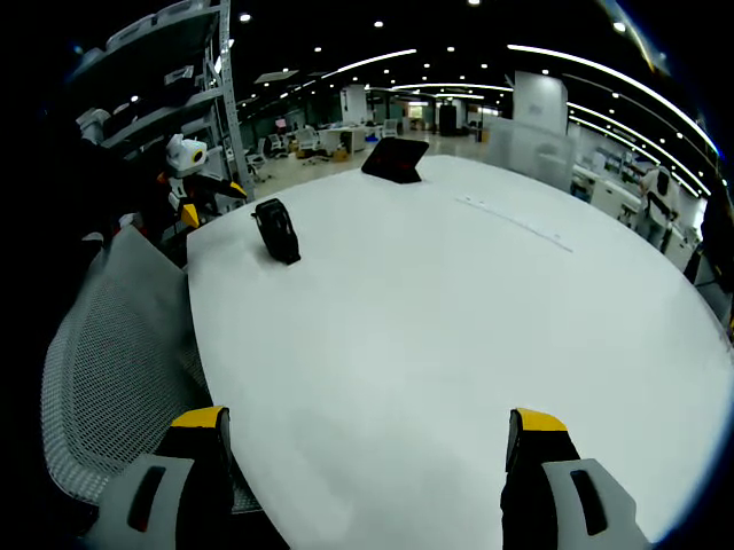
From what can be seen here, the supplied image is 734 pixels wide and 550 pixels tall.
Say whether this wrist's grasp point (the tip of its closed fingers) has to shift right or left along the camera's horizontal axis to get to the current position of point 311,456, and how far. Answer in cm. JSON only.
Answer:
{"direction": "left", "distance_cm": 5.0}

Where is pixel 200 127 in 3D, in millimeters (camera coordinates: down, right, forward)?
(-1288, -1341, 1237)

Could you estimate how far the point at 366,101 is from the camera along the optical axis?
4605 millimetres

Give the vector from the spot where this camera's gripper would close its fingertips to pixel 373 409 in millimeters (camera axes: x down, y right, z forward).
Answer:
(38, -1, 61)

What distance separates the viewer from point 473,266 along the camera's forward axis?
1.062 ft

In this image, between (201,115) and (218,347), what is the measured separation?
2.070m

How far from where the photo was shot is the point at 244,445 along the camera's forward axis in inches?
6.18

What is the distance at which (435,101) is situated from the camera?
4582 mm

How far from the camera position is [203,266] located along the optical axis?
1.223 ft

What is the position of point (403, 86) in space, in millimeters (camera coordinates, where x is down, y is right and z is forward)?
(-5152, 838, 4481)

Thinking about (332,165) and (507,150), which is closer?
(507,150)

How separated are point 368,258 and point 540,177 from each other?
1.045 m

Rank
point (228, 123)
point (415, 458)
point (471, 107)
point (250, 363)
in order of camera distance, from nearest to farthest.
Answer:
point (415, 458), point (250, 363), point (228, 123), point (471, 107)

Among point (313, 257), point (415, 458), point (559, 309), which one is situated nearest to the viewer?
point (415, 458)

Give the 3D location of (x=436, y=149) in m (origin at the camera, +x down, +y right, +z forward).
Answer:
(-2.431, 1.145, 3.569)

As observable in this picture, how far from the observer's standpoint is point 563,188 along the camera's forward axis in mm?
763

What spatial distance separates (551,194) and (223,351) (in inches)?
38.22

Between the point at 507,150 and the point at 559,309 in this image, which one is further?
the point at 507,150

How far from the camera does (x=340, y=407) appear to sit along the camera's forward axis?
0.619ft

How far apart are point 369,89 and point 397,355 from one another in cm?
666.8

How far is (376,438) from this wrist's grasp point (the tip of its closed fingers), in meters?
0.069

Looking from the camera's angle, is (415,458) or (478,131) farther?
(478,131)

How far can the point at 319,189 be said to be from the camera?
1.978 ft

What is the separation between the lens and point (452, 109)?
4.443m

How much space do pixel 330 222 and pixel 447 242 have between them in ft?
0.705

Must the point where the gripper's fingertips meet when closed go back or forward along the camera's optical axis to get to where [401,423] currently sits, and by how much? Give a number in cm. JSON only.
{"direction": "forward", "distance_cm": 5.0}

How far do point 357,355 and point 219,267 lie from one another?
0.299m
